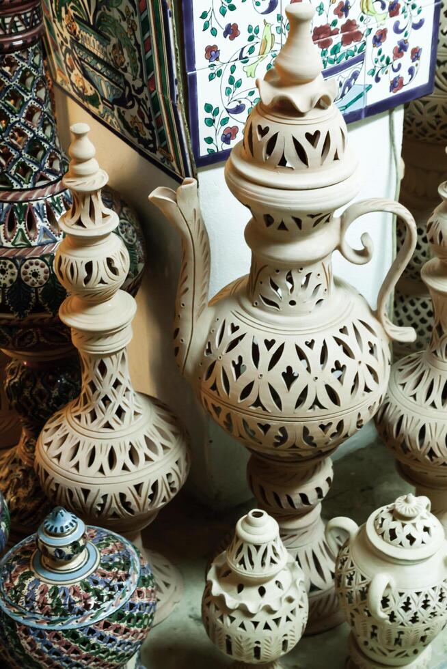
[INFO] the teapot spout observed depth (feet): 5.9
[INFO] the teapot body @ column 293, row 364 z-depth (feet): 5.7
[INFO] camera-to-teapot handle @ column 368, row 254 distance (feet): 5.8
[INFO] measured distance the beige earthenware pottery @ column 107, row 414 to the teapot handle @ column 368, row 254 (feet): 1.2
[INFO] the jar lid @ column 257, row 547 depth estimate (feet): 5.5
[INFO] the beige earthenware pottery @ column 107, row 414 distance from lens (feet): 6.0
